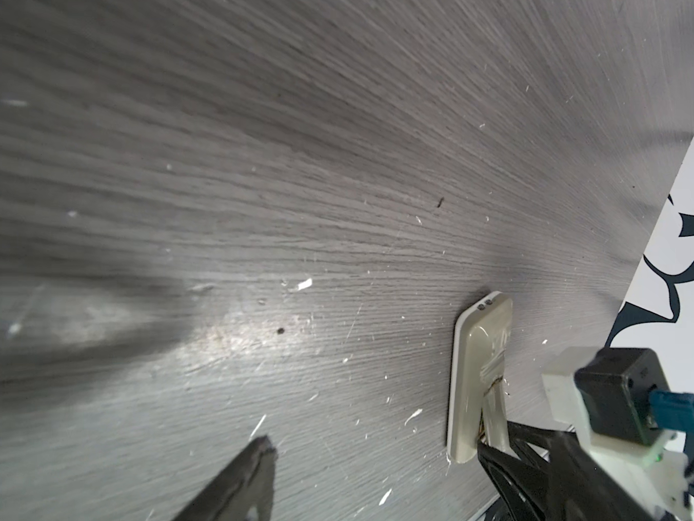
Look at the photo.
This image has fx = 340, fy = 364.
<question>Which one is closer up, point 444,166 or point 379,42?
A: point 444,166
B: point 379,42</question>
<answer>B</answer>
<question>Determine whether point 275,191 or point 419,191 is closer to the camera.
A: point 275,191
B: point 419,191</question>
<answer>A</answer>
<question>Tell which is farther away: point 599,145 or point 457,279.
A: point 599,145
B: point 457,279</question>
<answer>A</answer>
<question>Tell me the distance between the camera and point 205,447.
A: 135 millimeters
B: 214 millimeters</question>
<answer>A</answer>
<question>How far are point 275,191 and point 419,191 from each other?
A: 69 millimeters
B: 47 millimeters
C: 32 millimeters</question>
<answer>A</answer>
